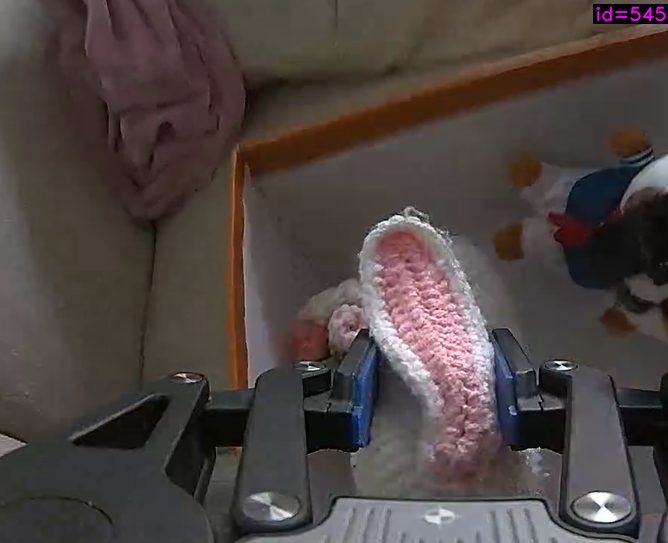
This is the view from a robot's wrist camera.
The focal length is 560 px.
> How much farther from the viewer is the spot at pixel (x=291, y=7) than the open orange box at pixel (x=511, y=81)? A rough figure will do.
7 inches.
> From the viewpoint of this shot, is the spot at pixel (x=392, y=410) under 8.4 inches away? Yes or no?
Yes.
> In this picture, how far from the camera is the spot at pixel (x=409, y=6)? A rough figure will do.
14 inches.
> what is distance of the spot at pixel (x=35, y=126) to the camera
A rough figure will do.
14 inches.
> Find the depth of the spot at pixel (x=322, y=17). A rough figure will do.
14 inches.
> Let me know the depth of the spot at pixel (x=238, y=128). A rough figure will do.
16 inches.
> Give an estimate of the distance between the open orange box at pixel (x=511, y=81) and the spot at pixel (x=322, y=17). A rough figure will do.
8 inches.
